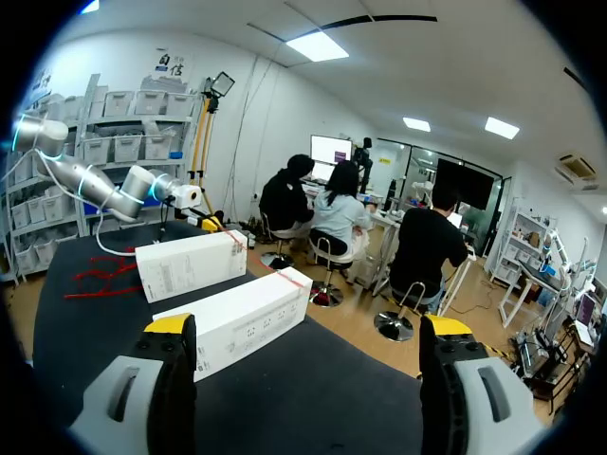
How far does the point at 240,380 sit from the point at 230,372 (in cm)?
2.2

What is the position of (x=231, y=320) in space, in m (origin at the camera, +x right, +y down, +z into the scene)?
(-0.103, 0.119, 0.235)

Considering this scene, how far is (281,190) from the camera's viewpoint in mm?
1655

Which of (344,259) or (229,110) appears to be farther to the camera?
(229,110)

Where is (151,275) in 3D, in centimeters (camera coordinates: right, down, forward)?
(-32.1, 8.9, 30.8)

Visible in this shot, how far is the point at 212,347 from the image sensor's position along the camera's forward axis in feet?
0.714

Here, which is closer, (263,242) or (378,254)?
(378,254)

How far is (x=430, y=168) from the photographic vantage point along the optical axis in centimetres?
451.4

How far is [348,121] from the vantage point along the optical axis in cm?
412.6

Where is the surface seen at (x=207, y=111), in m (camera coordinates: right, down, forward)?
(-1.014, -1.206, 1.550)

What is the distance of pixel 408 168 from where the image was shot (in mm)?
4873

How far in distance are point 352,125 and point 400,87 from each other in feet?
6.850

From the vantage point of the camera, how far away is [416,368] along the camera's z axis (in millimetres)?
1016

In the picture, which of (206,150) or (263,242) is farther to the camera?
(263,242)

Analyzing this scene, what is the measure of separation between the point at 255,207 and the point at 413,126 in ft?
13.039

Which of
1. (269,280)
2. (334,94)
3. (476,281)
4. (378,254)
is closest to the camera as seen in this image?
(269,280)

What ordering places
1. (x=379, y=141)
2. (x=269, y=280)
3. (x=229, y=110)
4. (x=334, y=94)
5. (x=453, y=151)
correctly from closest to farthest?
(x=269, y=280) → (x=229, y=110) → (x=334, y=94) → (x=453, y=151) → (x=379, y=141)

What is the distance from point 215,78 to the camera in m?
1.228

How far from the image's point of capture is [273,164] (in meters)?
3.044

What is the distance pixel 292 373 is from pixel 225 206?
2700 mm

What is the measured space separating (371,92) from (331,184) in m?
2.785

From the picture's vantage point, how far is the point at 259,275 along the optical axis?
188.4cm

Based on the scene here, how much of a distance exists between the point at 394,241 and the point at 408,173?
403.5cm
